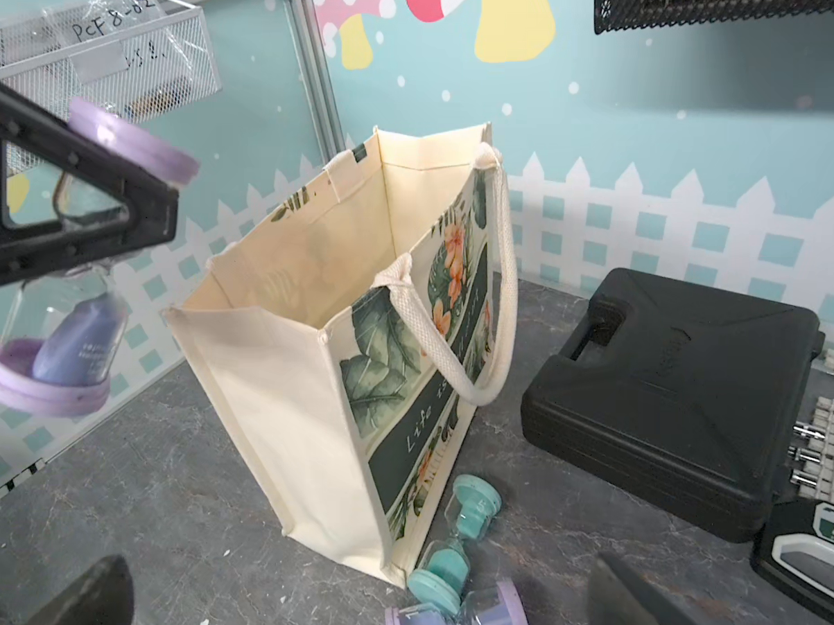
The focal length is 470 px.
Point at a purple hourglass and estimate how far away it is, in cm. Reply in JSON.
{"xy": [52, 357], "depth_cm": 16.0}
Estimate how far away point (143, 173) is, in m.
0.146
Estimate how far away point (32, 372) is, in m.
0.159
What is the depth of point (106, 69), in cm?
49.3
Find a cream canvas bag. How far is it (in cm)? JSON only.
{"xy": [281, 386], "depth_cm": 30.5}
